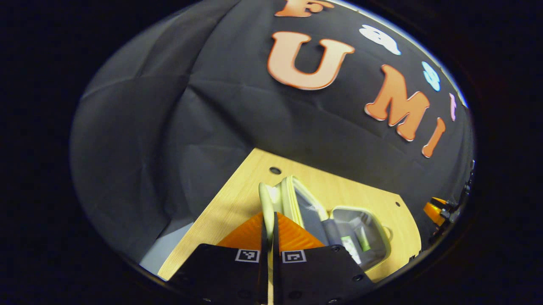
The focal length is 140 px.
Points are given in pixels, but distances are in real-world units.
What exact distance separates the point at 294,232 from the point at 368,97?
61.5 cm

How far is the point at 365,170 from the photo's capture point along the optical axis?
0.615 metres

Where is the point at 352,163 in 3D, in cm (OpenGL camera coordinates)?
(42.7, -5.9, -61.5)

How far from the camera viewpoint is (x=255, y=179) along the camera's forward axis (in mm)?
493

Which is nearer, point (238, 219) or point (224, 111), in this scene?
point (238, 219)

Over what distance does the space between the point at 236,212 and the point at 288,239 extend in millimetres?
296

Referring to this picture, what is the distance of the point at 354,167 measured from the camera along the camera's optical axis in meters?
0.622

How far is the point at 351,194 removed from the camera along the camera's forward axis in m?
0.544

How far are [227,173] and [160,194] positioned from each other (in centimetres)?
43.6

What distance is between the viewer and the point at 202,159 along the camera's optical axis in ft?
2.128

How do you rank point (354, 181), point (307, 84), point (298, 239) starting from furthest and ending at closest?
point (354, 181)
point (307, 84)
point (298, 239)

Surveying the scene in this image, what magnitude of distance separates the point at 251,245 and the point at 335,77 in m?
0.601

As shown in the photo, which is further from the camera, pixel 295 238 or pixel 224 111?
pixel 224 111

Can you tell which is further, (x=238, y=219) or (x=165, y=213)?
(x=165, y=213)

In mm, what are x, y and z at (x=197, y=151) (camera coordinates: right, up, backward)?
(-383, 17, -626)

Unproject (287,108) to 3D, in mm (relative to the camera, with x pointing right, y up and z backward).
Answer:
(72, 227, -553)

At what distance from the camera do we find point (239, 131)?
65.4 cm

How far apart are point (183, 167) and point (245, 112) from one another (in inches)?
18.84

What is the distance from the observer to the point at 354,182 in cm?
65.5

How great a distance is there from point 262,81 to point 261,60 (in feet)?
0.378

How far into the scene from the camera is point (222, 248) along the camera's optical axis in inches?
2.46

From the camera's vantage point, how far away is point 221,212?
317 mm

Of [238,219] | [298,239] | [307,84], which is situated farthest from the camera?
[307,84]
